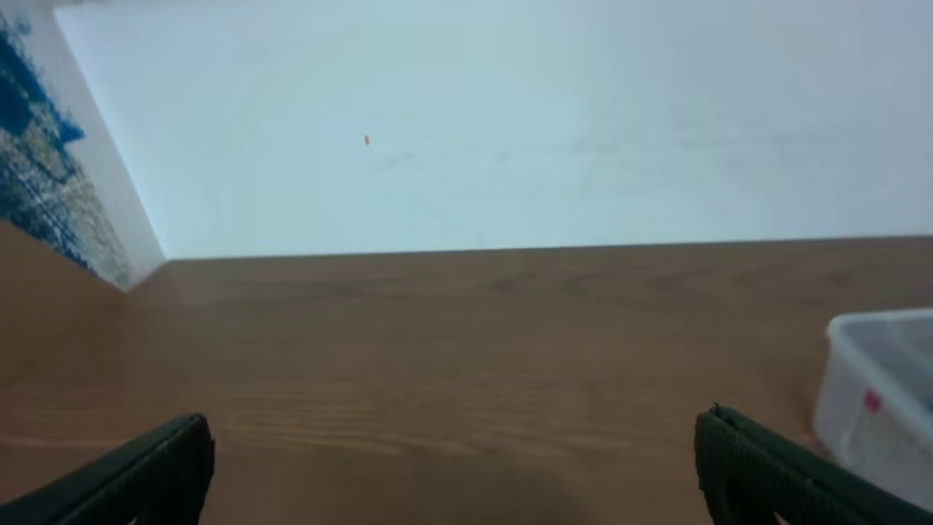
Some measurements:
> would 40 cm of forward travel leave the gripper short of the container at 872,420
No
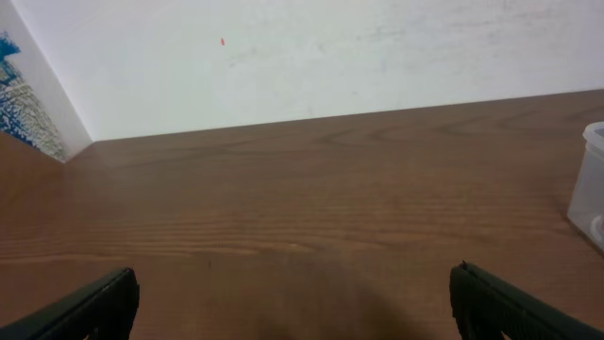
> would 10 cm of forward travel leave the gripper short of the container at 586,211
Yes
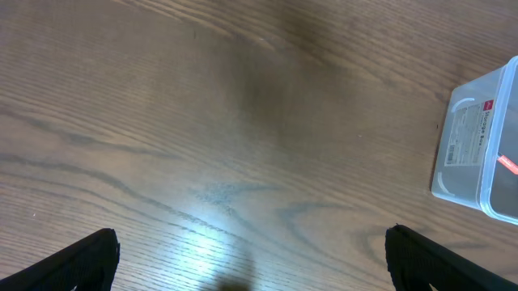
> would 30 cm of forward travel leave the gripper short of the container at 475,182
No
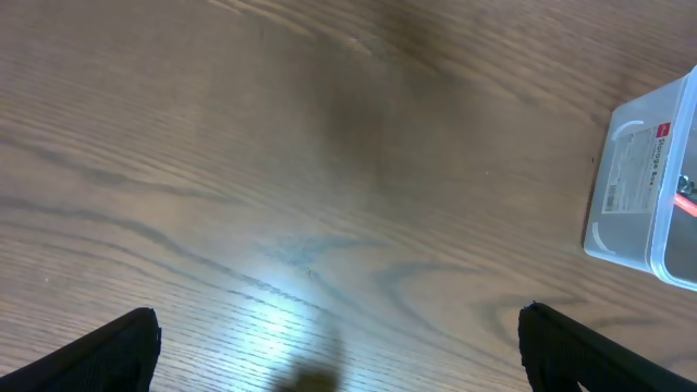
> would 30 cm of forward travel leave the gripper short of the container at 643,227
No
